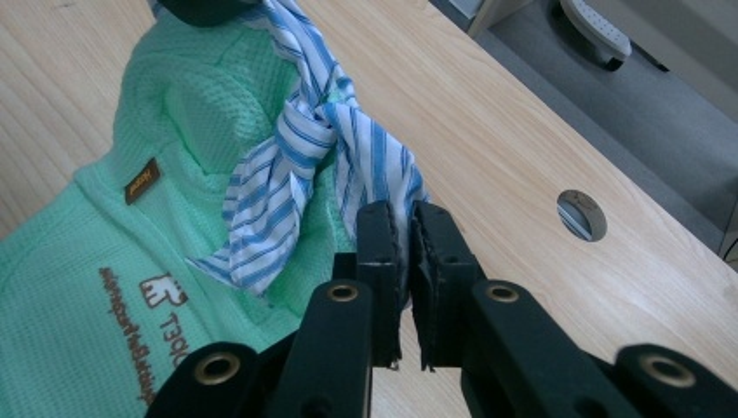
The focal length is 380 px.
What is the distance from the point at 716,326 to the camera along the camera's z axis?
30.3 centimetres

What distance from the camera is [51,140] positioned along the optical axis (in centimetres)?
23.0

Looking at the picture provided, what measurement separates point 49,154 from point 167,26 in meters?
0.156

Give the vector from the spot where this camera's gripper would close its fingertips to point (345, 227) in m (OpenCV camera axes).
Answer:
(-0.015, -0.001, -0.009)

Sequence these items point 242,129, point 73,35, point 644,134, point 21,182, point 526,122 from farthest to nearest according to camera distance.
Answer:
point 644,134 → point 526,122 → point 73,35 → point 21,182 → point 242,129

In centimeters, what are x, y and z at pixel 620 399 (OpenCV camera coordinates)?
(3.1, 2.3, 4.6)

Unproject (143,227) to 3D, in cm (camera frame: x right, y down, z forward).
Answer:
(-12.3, 1.0, 20.6)

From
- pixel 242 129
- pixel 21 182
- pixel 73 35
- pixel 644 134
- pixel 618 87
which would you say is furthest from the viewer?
pixel 618 87

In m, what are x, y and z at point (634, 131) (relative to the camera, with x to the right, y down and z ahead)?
(0.923, -0.267, 1.302)

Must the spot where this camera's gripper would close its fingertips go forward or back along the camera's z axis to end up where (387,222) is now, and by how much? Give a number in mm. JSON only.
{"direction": "back", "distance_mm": 29}

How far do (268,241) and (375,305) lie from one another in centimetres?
5.9

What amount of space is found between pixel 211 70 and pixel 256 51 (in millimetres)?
27

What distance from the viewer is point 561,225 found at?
0.309 metres

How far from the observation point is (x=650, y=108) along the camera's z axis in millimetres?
1391

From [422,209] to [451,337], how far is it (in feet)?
0.094

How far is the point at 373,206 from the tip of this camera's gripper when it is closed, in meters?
0.026

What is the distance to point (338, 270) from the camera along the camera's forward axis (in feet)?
0.256

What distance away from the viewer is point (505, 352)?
0.178 ft

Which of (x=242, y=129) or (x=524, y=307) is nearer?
(x=524, y=307)

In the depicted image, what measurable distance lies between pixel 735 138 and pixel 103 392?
2.032 meters

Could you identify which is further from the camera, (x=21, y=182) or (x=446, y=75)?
(x=446, y=75)

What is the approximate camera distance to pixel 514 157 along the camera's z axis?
329 millimetres

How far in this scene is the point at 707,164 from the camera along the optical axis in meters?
1.327

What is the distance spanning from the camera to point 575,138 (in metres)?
0.363

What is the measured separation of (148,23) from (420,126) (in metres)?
0.228

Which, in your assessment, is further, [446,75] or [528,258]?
[446,75]

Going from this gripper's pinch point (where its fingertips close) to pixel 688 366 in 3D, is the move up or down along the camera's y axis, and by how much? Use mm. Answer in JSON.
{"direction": "down", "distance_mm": 16}
